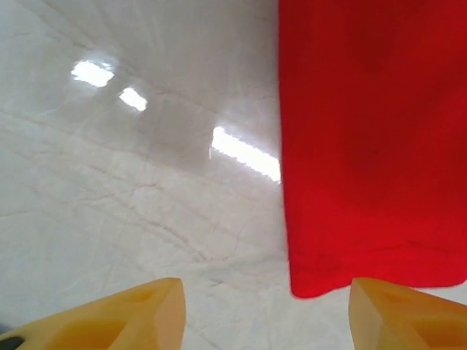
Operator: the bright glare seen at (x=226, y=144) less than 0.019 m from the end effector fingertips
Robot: No.
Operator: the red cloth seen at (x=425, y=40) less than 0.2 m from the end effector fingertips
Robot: Yes.
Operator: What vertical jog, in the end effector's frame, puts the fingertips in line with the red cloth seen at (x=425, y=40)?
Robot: 0.057 m up.
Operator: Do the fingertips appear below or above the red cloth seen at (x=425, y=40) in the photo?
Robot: Below.
